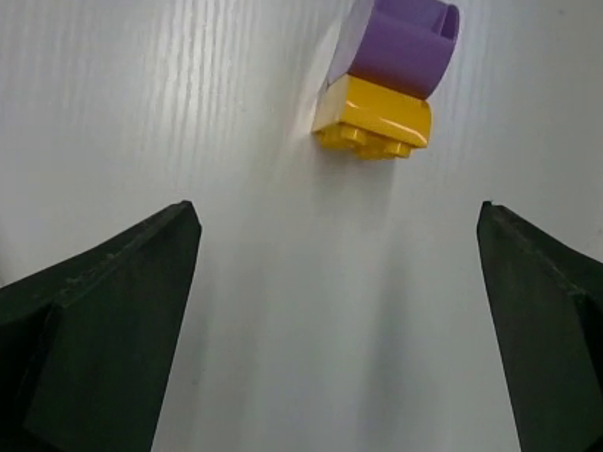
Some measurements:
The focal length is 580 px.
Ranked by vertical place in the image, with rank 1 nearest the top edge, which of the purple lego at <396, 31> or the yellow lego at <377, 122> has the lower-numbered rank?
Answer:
the purple lego
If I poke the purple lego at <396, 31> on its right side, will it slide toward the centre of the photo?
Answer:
yes
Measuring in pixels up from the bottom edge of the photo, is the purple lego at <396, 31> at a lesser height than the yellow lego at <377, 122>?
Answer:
no
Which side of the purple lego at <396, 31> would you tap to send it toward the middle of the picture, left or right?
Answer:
right
